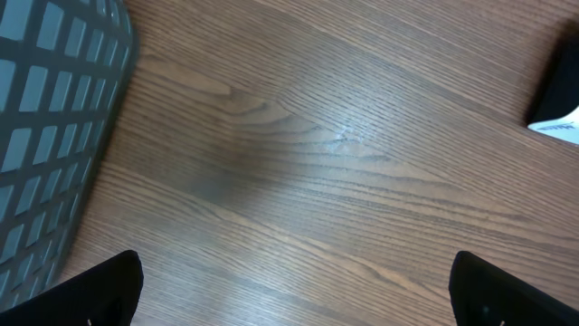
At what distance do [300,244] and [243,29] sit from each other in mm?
239

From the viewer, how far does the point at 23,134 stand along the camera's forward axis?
6.47 inches

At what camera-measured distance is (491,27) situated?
30.9 cm

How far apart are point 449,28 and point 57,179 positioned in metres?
0.386

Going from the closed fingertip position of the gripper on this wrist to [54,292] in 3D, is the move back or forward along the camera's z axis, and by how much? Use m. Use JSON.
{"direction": "back", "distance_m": 0.028}

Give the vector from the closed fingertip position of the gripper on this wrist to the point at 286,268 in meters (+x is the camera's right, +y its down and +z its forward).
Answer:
(-0.004, 0.086, 0.243)

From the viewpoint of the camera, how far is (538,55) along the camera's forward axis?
1.036 feet

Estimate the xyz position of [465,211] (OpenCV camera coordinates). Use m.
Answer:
(0.203, 0.055, 0.339)

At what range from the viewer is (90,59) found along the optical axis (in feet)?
0.664

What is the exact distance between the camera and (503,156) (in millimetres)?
331

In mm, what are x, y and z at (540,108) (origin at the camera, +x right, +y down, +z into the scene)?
(266, -60, 310)

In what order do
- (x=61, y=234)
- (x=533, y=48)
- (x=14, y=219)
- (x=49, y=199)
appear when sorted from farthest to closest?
1. (x=533, y=48)
2. (x=61, y=234)
3. (x=49, y=199)
4. (x=14, y=219)

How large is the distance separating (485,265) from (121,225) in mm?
342

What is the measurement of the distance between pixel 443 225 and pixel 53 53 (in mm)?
382

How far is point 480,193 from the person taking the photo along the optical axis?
1.105 ft

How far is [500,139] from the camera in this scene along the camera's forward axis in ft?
1.076

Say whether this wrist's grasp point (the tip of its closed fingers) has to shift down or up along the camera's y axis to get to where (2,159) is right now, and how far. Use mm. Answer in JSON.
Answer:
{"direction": "up", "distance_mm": 36}

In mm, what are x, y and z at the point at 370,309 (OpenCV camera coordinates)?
(96, 175, 352)

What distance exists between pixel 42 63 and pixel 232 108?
166 millimetres

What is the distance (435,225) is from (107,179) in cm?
37.0

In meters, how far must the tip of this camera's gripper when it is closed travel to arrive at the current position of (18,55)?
0.165

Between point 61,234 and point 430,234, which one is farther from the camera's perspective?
point 430,234

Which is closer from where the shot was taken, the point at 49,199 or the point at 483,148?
the point at 49,199

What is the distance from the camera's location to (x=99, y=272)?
0.078 meters

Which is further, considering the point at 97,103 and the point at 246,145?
the point at 246,145

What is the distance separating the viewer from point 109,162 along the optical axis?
310mm

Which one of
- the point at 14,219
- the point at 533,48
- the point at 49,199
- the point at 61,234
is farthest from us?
the point at 533,48
